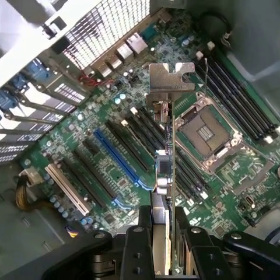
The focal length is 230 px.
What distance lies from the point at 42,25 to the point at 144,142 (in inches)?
7.49

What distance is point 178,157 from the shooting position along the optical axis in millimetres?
319

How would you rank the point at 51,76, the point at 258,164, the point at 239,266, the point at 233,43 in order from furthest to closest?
the point at 258,164, the point at 233,43, the point at 51,76, the point at 239,266

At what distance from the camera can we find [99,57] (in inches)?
11.30

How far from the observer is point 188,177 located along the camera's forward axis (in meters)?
0.316

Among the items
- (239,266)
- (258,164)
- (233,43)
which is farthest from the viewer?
(258,164)

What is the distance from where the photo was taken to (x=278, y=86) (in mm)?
268

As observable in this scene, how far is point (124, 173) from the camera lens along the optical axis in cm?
32.5

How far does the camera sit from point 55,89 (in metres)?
0.231

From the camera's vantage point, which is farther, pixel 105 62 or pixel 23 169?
pixel 23 169

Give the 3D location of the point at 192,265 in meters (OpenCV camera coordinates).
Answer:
(0.019, 0.047, 0.084)

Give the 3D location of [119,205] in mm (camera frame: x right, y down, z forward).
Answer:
(-27, 88, 312)

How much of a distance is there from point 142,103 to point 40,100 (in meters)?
0.136

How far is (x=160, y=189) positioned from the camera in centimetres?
14.5

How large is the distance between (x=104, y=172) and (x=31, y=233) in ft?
0.380

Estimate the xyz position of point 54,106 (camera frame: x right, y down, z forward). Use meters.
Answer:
(-0.101, -0.039, 0.272)

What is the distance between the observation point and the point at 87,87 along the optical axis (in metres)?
0.299

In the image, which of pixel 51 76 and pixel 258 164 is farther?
pixel 258 164

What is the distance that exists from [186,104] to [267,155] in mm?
134

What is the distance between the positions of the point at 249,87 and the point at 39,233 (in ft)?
1.096

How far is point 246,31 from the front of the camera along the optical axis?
251 millimetres

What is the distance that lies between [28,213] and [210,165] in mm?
243

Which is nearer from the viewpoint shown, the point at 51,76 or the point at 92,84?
the point at 51,76
